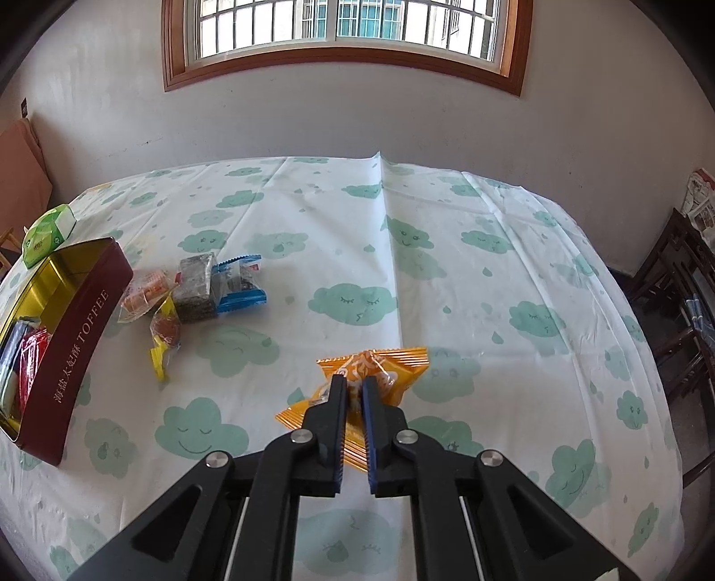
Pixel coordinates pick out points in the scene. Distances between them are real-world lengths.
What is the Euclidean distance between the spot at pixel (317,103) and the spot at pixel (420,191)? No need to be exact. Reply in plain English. approx 84cm
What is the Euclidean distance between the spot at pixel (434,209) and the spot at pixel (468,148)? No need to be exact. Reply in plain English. approx 89cm
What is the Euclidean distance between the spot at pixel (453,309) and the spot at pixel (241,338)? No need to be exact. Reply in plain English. approx 18cm
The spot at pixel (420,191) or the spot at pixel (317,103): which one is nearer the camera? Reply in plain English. Closer: the spot at pixel (420,191)
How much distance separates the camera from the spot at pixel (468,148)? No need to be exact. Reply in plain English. Roughly 93cm from the viewpoint.
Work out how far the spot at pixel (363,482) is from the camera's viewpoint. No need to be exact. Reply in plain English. Its depth is about 13cm.
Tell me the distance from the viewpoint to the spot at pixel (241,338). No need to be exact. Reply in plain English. About 20cm from the camera.
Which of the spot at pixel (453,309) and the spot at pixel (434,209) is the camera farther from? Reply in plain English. The spot at pixel (434,209) is further.
